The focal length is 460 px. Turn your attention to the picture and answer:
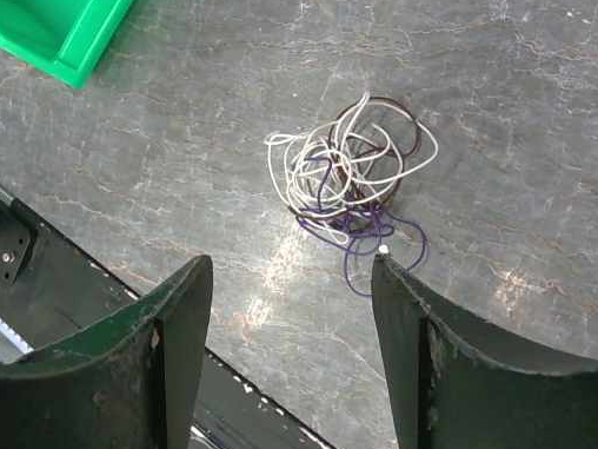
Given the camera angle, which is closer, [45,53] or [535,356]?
[535,356]

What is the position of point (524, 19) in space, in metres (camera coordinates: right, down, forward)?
(0.148, -0.134, 0.296)

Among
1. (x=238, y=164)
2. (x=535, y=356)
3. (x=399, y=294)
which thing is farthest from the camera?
(x=238, y=164)

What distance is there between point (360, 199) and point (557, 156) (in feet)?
0.420

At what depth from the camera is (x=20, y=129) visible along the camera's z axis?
465mm

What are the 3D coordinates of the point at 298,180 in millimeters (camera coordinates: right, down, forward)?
(0, -34, 360)

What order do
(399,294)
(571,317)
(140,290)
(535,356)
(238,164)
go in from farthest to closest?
(140,290) > (238,164) > (571,317) > (399,294) > (535,356)

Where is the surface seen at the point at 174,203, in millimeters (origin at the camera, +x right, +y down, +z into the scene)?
(-107, -18, 398)

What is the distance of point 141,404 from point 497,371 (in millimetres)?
59

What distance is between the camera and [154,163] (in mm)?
405

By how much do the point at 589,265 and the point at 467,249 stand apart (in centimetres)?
7.3

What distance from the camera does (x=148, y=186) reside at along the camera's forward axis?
0.408 metres

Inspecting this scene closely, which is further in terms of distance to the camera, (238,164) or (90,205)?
(90,205)

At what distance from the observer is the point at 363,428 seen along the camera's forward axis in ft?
1.126

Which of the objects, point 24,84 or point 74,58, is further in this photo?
point 24,84

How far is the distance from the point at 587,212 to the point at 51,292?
46.0 cm

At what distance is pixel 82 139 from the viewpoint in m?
0.434

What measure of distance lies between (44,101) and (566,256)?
476 mm

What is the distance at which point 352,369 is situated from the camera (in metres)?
0.345

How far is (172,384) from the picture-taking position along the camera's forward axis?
0.101m

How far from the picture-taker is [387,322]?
0.126 meters

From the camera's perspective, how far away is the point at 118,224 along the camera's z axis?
421 millimetres

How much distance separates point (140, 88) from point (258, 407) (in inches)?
11.49
